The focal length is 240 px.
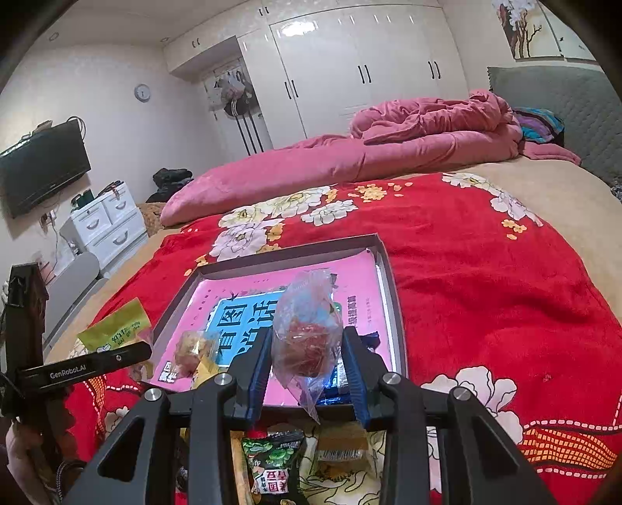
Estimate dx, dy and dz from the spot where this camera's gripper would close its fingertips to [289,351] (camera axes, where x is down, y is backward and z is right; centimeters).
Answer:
(-0.2, 2.9, -0.9)

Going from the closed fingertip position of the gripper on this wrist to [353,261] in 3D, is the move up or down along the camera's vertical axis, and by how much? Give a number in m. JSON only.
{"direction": "up", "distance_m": 0.051}

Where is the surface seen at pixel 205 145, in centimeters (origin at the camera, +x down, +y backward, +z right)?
(-170.9, -268.1, -138.4)

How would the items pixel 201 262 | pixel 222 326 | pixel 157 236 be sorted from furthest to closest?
pixel 157 236 > pixel 201 262 > pixel 222 326

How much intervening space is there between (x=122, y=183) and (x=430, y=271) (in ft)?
6.210

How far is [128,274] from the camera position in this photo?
56.9 centimetres

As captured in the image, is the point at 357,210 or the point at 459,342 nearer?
the point at 459,342

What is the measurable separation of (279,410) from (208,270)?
290 mm

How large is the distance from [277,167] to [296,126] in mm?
2045

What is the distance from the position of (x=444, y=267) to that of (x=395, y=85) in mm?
2614

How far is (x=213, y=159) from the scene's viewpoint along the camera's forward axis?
285.4cm

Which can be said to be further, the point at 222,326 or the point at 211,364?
the point at 222,326

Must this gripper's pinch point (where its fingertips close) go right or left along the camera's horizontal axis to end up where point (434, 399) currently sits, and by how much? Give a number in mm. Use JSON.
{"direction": "right", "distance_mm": 43}

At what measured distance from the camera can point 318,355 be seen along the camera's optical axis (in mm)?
102

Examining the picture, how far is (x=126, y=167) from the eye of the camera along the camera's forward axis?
157.0 cm

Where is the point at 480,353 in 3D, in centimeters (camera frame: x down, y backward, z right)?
(7.2, -16.2, 15.3)

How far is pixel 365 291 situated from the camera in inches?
10.59

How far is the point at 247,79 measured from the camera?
2348mm

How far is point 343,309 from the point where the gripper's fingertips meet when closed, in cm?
13.6

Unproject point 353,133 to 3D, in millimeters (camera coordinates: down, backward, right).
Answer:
(-598, -892, 193)

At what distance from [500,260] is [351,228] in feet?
0.763

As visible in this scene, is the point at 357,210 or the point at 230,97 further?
the point at 230,97

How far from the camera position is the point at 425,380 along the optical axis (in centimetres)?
16.3

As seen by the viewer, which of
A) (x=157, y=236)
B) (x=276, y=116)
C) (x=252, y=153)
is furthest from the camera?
(x=252, y=153)

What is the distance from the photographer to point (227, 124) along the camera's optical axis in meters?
2.799

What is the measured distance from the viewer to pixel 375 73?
1.765 m

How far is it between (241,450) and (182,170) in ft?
8.138
